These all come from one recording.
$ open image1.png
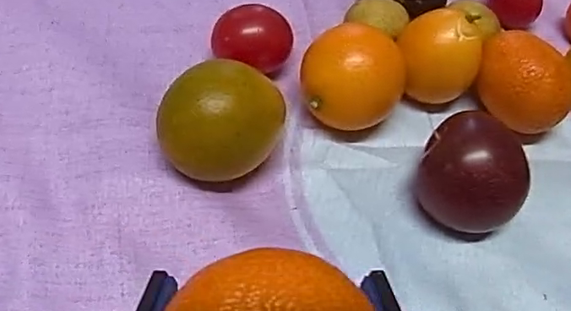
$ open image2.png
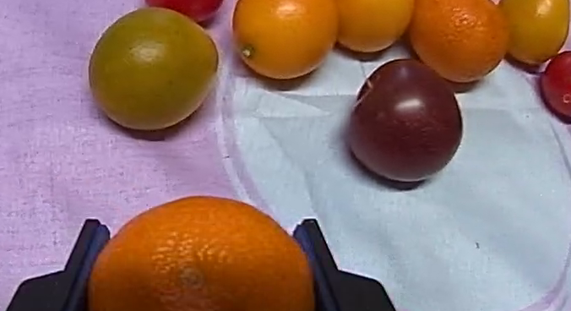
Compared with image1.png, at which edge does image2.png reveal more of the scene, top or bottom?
Bottom.

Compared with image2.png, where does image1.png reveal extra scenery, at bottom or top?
Top.

